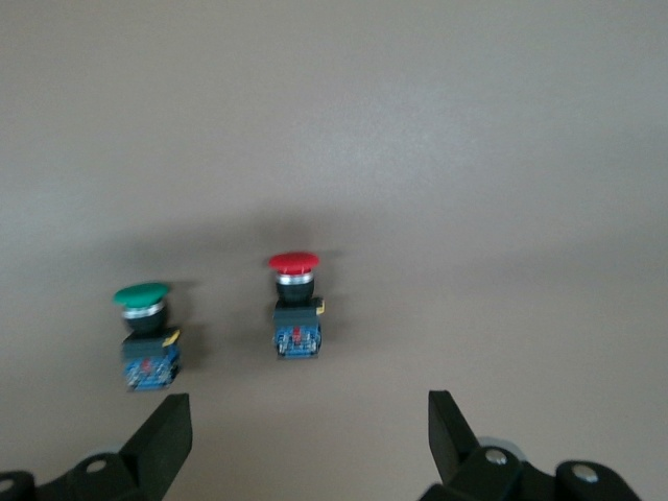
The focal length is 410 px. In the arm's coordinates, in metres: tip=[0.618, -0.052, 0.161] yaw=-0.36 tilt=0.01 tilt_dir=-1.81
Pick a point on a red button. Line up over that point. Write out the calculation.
Red button: at (295, 304)
Spot straight below the gripper: (320, 302)
Offset right in the picture ≈ -0.019 m
Offset up in the picture ≈ -0.001 m
Picture right, in the arm's axes = (cos(yaw), sin(yaw)) = (cos(-0.36), sin(-0.36)) = (0.936, -0.352)
Picture up, in the arm's axes = (-sin(yaw), cos(yaw)) = (0.352, 0.936)
Move = offset right × picture right + offset up × picture up = -0.019 × (0.936, -0.352) + (-0.001) × (0.352, 0.936) = (-0.018, 0.006) m
New position = tip + move = (0.618, -0.052) + (-0.018, 0.006) = (0.600, -0.046) m
Distance to move = √((-0.018)² + 0.006²) = 0.019 m
Lined up before moving (within 0.02 m)? 0.019 < 0.02, so yes
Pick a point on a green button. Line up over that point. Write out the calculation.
Green button: at (146, 336)
Spot straight below the gripper: (320, 302)
Offset right in the picture ≈ -0.137 m
Offset up in the picture ≈ -0.025 m
Picture right, in the arm's axes = (cos(yaw), sin(yaw)) = (cos(-0.36), sin(-0.36)) = (0.936, -0.352)
Picture up, in the arm's axes = (-sin(yaw), cos(yaw)) = (0.352, 0.936)
Move = offset right × picture right + offset up × picture up = -0.137 × (0.936, -0.352) + (-0.025) × (0.352, 0.936) = (-0.137, 0.025) m
New position = tip + move = (0.618, -0.052) + (-0.137, 0.025) = (0.481, -0.027) m
Distance to move = √((-0.137)² + 0.025²) = 0.139 m
Lined up before moving (within 0.02 m)? 0.139 ≥ 0.02, so no
